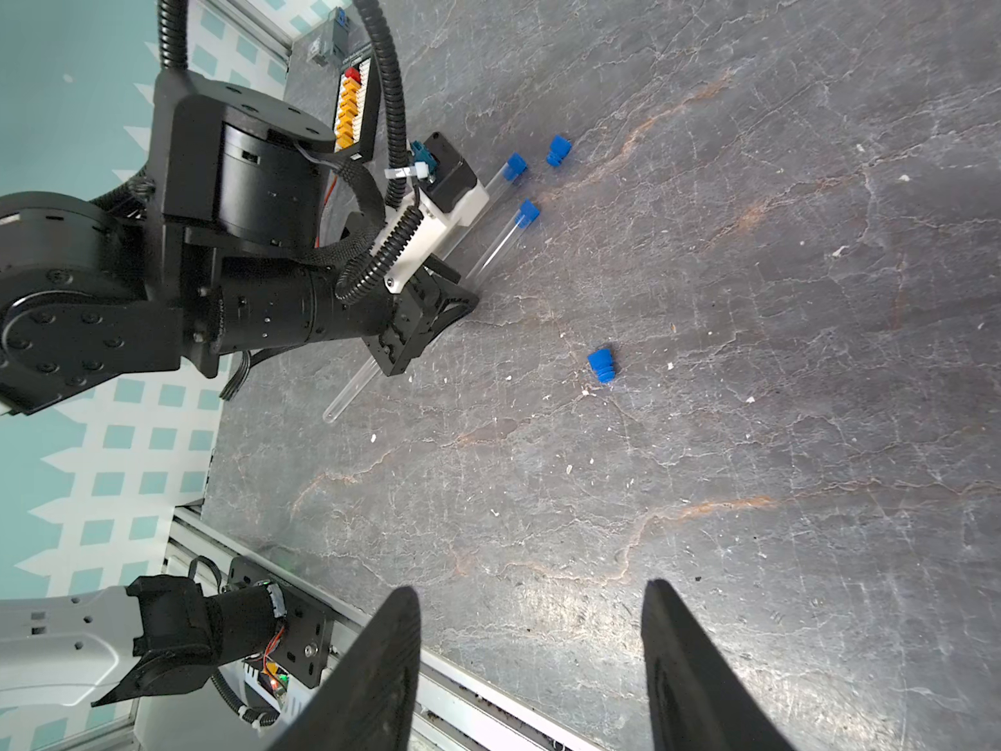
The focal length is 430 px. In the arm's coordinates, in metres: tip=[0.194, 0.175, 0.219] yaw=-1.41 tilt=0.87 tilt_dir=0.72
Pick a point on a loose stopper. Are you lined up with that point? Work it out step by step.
Loose stopper: pixel (599, 364)
Where the gripper would land, going straight down: (708, 536)
Error right in the image ≈ -0.062 m
Error up in the image ≈ 0.108 m
Image right, in the arm's axes = (cos(yaw), sin(yaw)) = (cos(-1.41), sin(-1.41)) = (0.160, -0.987)
Image up, in the arm's axes = (-sin(yaw), cos(yaw)) = (0.987, 0.160)
Move = error right × image right + error up × image up = -0.062 × (0.160, -0.987) + 0.108 × (0.987, 0.160) = (0.097, 0.078) m
Target = tip + move = (0.194, 0.175) + (0.097, 0.078) = (0.291, 0.253) m
Length of the move = √(0.097² + 0.078²) = 0.124 m
Lined up (within 0.02 m)? 0.124 ≥ 0.02, so no
